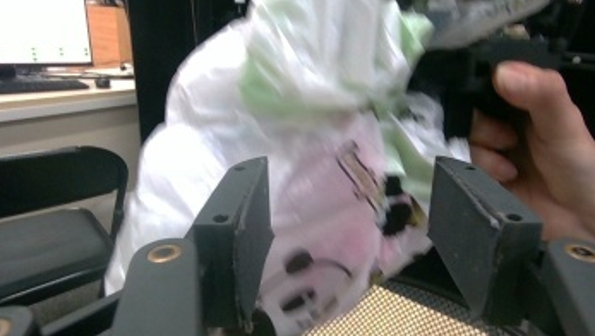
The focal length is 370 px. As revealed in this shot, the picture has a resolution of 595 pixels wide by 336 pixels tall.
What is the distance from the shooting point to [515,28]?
19.0cm

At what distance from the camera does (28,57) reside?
5.021ft

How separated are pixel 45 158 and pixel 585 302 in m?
0.997

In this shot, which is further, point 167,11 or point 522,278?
point 167,11

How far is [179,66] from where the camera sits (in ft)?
4.819

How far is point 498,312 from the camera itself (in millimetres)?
75

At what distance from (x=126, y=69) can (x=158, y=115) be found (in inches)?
28.99

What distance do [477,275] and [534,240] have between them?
14 millimetres

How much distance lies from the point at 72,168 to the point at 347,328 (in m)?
0.742

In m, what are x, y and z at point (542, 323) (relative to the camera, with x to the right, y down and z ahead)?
(0.044, 0.028, 0.064)

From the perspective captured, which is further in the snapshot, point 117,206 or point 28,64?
point 28,64

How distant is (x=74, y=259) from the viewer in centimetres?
102.4

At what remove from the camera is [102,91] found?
1565mm

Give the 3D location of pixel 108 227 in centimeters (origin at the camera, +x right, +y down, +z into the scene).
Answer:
(-60.5, 19.0, 122.0)

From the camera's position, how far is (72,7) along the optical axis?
1.605 metres

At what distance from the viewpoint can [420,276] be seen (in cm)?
68.4

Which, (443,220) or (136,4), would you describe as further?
(136,4)
